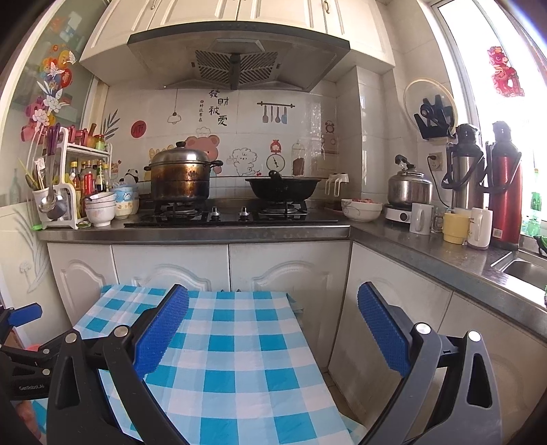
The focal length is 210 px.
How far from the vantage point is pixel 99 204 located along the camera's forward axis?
0.522 metres

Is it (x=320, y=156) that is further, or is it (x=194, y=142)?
(x=320, y=156)

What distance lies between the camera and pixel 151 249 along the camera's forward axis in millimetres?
578

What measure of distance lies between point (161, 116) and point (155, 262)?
854 mm

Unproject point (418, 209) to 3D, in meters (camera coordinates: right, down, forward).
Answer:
(0.454, -0.054, 0.552)

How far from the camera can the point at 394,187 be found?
0.733 meters

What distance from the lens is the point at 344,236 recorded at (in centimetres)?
67.4

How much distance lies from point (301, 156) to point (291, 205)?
0.427 m

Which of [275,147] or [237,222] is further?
[275,147]

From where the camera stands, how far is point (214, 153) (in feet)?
3.443

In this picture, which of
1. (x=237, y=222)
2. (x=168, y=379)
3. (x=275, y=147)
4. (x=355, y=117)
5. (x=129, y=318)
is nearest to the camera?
(x=168, y=379)

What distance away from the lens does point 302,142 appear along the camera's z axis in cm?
113.1

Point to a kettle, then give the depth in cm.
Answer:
(409, 187), 67.2 cm

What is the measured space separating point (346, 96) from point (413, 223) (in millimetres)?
848

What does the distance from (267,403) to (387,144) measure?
3.876 ft

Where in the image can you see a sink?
(527, 267)

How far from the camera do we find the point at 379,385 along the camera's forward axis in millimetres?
456

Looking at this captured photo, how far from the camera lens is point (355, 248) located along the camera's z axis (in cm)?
68.4

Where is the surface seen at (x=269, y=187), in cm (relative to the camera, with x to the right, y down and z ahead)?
(-2.1, -14.8, 79.0)
